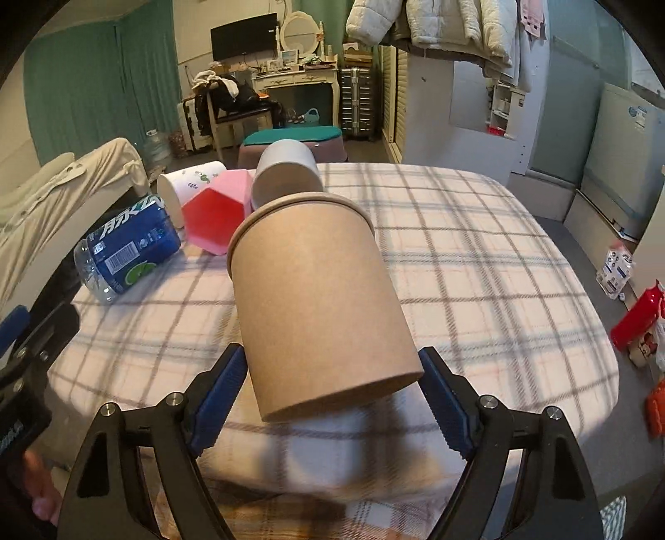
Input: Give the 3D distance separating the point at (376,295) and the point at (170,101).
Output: roughly 3555 millimeters
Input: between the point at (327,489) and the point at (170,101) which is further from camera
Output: The point at (170,101) is more distant.
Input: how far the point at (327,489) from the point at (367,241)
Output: Approximately 127 millimeters.
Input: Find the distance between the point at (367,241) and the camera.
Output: It's 116 millimeters away.
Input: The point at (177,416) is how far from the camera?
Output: Around 60 millimeters.
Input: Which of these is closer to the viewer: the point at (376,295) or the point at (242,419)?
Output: The point at (376,295) is the nearer one.
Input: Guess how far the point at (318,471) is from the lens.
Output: It's about 104 millimeters away.
